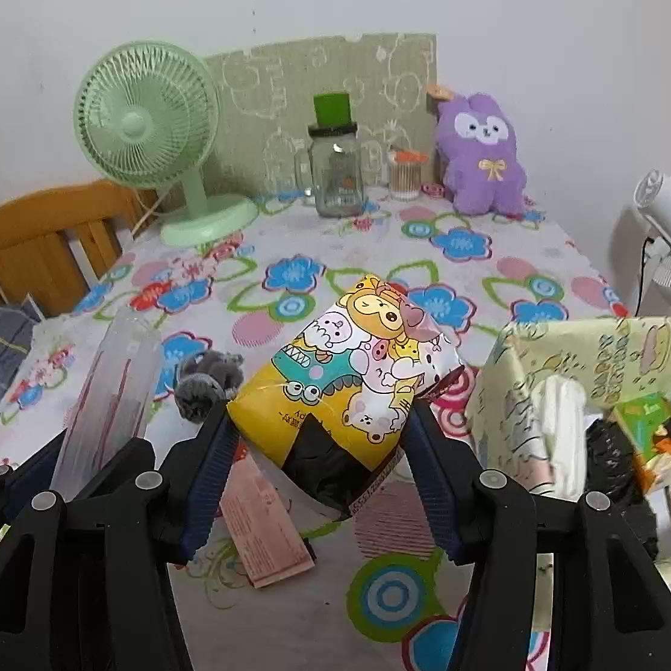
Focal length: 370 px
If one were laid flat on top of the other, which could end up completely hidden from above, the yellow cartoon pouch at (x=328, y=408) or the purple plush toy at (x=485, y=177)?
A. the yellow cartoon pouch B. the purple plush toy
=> A. the yellow cartoon pouch
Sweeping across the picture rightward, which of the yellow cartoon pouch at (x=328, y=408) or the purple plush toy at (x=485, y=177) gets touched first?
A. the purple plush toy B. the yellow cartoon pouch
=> B. the yellow cartoon pouch
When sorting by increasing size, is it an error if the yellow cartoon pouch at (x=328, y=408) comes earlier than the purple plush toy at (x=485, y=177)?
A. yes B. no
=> B. no
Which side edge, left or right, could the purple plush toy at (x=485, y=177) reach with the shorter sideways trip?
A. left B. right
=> B. right
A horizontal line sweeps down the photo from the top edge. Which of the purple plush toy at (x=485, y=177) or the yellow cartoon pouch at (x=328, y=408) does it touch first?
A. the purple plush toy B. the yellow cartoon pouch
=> A. the purple plush toy
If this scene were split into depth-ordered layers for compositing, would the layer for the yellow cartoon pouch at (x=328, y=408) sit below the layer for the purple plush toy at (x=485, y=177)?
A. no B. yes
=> A. no
